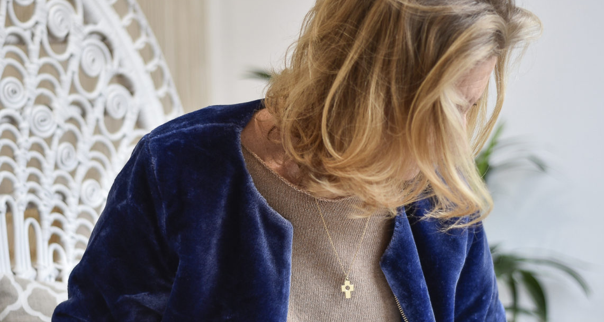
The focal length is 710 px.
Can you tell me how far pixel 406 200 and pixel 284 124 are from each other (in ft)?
0.67

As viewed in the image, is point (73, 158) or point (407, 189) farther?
point (73, 158)

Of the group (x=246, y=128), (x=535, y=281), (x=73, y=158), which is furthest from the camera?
(x=535, y=281)

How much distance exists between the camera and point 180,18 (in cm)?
240

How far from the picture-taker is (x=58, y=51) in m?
1.76

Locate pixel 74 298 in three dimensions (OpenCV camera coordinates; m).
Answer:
(-0.33, 0.20, 1.00)

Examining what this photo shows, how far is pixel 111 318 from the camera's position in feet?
3.27

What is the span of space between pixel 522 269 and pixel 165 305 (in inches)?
45.2

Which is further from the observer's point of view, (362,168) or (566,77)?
(566,77)

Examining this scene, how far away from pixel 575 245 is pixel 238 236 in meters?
1.25

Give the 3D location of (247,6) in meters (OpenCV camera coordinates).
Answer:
(-0.19, -0.54, 2.49)

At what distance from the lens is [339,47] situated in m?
0.91

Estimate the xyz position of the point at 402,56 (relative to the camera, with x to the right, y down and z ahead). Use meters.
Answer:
(0.12, -0.12, 0.86)

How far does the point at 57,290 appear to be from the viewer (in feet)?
4.34

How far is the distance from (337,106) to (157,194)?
0.29m

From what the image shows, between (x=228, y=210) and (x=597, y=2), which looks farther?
(x=597, y=2)

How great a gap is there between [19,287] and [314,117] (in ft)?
2.26

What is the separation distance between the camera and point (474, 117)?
3.33 feet

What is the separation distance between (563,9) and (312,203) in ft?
4.09

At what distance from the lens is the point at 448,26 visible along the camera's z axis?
85 cm

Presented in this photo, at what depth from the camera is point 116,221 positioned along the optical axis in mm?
1004

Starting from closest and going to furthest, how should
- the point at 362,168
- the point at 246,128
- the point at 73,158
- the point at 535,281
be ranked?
the point at 362,168, the point at 246,128, the point at 73,158, the point at 535,281

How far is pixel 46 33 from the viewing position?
147cm
